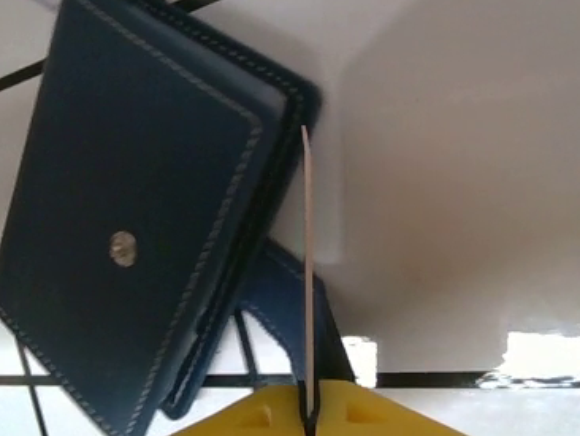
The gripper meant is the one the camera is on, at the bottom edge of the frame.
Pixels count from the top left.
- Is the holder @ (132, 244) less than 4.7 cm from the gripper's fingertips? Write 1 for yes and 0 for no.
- 0
